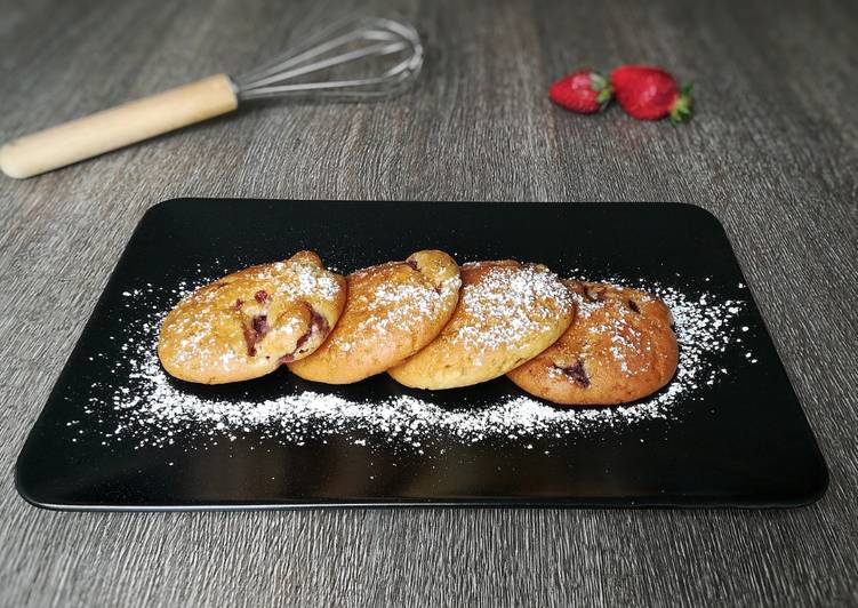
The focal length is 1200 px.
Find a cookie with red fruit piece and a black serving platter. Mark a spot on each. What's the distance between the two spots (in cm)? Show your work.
Cookie with red fruit piece: pixel (251, 320), depth ≈ 46.4 cm
Black serving platter: pixel (587, 468), depth ≈ 43.8 cm
Gap across the image ≈ 13.7 cm
Depth gap = 46.4 - 43.8 = 2.6 cm
Distance = √(gap across the image² + depth gap²) = √(13.7² + 2.6²) = 13.9 cm
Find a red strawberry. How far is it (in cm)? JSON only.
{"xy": [650, 94], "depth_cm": 67.1}
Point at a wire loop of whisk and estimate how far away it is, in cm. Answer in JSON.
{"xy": [341, 49], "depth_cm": 75.2}
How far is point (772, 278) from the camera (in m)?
0.557
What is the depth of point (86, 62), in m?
0.741
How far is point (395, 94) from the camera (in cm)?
70.2
